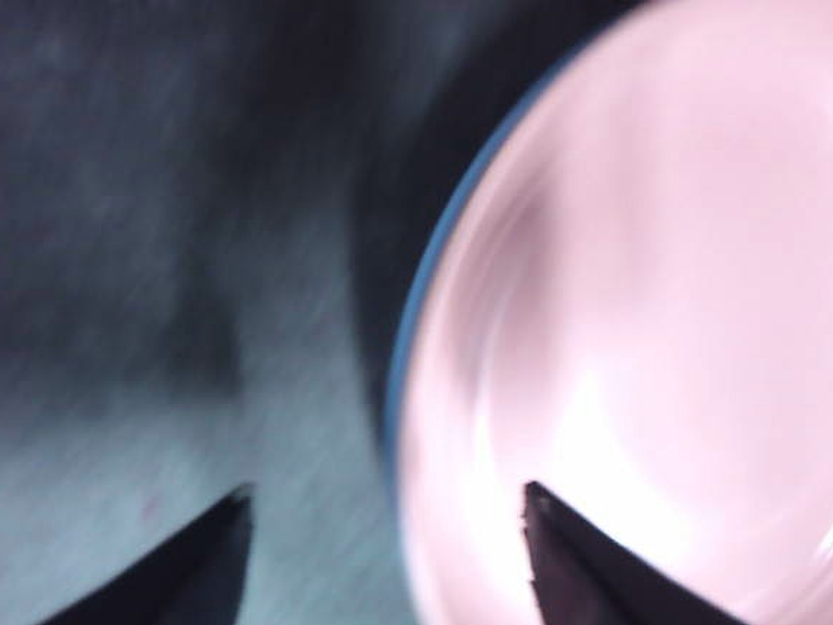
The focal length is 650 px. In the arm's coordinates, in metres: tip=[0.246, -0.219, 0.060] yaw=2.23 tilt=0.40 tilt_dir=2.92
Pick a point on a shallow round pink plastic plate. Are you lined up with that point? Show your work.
Shallow round pink plastic plate: at (638, 363)
Spot straight below the gripper: (344, 452)
Error right in the image ≈ 0.076 m
Error up in the image ≈ 0.020 m
Image right, in the arm's axes = (cos(yaw), sin(yaw)) = (cos(2.23), sin(2.23)) = (-0.612, 0.790)
Image up, in the arm's axes = (-sin(yaw), cos(yaw)) = (-0.790, -0.612)
Move = error right × image right + error up × image up = 0.076 × (-0.612, 0.790) + 0.020 × (-0.790, -0.612) = (-0.062, 0.048) m
Goal = tip + move = (0.246, -0.219) + (-0.062, 0.048) = (0.184, -0.171) m
Length of the move = √((-0.062)² + 0.048²) = 0.078 m
Lined up (within 0.02 m)? 0.078 ≥ 0.02, so no
